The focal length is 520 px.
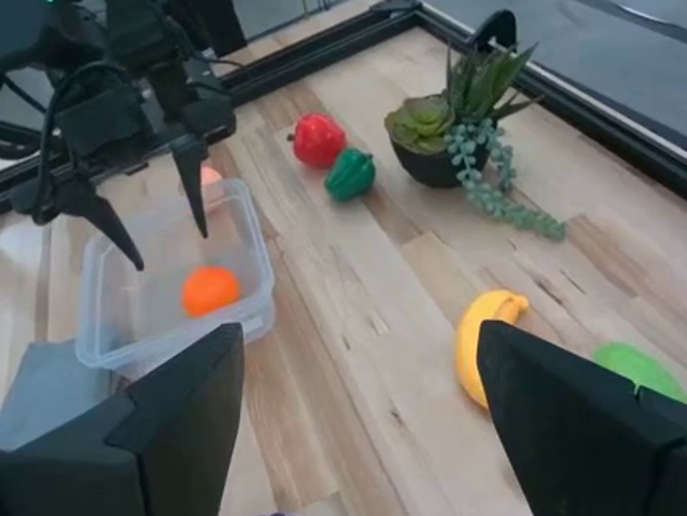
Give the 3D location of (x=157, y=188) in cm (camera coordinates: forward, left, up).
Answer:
(64.9, 23.8, 8.9)

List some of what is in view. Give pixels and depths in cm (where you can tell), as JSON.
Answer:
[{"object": "orange fruit", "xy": [212, 287], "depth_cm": 45.2}, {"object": "container", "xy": [175, 281]}]

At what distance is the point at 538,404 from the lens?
3.28 inches

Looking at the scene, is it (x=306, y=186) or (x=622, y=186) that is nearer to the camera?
(x=622, y=186)

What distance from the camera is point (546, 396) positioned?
0.267 feet

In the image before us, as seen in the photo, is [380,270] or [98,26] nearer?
[98,26]

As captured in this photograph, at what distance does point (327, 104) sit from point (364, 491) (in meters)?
0.490

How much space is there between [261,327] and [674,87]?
2057 mm

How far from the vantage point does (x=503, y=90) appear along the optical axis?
18.22 inches

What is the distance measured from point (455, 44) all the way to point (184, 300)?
1.618 ft

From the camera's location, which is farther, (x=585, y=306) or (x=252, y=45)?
(x=252, y=45)

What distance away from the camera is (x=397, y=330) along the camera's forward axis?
0.429 meters

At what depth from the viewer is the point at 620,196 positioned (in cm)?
46.9

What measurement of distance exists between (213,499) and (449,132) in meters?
0.435

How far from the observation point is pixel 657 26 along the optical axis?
7.151 ft

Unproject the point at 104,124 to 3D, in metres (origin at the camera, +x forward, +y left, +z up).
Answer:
(0.373, 0.177, 0.099)

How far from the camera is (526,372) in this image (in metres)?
0.087

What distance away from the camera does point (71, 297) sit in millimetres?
548
